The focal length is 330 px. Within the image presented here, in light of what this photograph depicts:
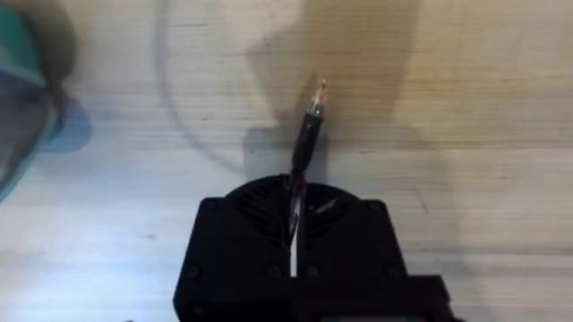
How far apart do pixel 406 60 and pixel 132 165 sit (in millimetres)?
183

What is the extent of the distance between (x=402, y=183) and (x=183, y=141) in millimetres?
146

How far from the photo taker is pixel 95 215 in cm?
24.0

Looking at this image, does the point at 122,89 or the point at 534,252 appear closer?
the point at 122,89

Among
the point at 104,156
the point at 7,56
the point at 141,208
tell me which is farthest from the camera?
the point at 141,208

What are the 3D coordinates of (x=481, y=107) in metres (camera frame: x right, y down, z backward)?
(0.112, -0.029, -0.193)

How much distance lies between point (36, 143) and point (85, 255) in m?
0.130

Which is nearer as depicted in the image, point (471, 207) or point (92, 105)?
point (92, 105)

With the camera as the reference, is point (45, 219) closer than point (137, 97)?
No

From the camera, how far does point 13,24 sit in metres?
0.157

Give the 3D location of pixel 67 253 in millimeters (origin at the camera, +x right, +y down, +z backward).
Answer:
(-177, 78, -260)

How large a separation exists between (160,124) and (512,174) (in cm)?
22.8

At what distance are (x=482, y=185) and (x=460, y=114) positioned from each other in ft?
0.190

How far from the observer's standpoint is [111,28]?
17.5 cm

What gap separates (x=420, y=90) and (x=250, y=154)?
0.110m

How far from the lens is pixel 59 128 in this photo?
8.06 inches

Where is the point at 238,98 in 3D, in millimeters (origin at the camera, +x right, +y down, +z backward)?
(-31, -34, -193)

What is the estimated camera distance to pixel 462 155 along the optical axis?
209 mm

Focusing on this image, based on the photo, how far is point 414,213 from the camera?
23.2 centimetres

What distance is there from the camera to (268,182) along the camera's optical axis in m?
0.177

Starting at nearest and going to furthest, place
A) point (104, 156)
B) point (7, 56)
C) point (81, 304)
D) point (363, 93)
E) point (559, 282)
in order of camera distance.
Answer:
point (7, 56)
point (363, 93)
point (104, 156)
point (559, 282)
point (81, 304)

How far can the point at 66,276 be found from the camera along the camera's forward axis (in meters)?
0.272

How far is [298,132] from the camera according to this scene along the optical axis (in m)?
0.203
